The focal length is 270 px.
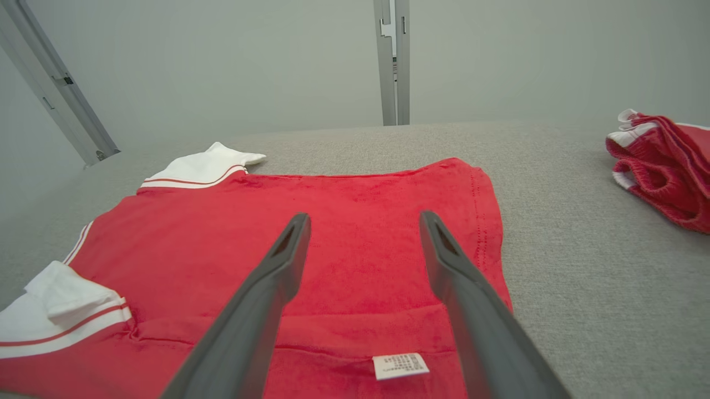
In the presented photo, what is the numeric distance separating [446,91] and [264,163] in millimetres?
535

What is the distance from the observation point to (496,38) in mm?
617

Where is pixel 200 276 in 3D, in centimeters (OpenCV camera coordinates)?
(-13.2, 6.8, 23.5)

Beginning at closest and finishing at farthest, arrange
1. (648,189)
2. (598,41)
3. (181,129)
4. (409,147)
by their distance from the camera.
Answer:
(648,189) < (409,147) < (598,41) < (181,129)

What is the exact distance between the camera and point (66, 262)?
0.28m

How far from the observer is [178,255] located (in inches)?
10.18

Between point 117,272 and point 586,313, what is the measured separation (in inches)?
15.25

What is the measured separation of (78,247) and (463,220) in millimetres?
409

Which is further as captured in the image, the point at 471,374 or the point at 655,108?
the point at 655,108

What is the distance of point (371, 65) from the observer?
0.70 meters

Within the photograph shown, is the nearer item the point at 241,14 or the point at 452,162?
the point at 452,162

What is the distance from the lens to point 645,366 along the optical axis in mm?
148

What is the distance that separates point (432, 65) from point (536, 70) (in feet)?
0.81

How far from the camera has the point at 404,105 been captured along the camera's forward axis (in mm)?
745

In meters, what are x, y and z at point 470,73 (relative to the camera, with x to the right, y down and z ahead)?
(0.291, -0.306, 0.669)

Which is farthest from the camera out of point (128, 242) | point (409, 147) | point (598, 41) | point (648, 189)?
point (598, 41)

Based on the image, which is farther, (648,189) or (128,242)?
(128,242)

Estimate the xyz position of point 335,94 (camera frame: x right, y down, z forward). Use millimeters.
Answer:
(-49, -284, 751)

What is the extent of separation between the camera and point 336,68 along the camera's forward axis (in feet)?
2.33

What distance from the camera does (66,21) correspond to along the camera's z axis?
0.73 metres

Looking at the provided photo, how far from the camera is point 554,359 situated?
0.16 m

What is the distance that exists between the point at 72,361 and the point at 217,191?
19.8 centimetres

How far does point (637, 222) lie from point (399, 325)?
0.23 m
